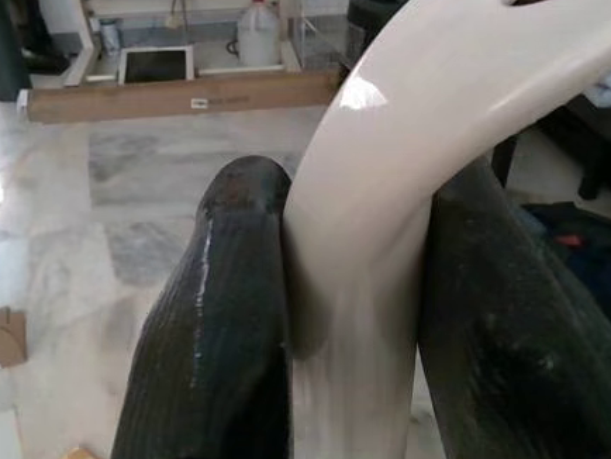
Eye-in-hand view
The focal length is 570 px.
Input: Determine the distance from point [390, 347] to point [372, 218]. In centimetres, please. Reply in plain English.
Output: They're about 2.7 cm apart.
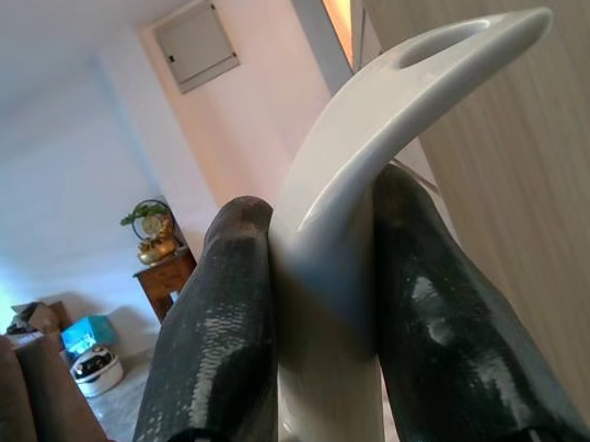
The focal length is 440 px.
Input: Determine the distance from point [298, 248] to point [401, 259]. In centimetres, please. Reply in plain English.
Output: They're about 1.6 cm apart.
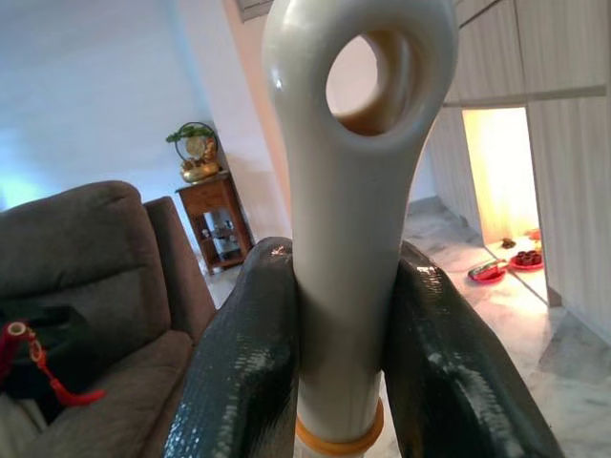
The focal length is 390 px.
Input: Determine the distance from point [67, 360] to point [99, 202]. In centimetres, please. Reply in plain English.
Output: They're about 33.4 cm apart.
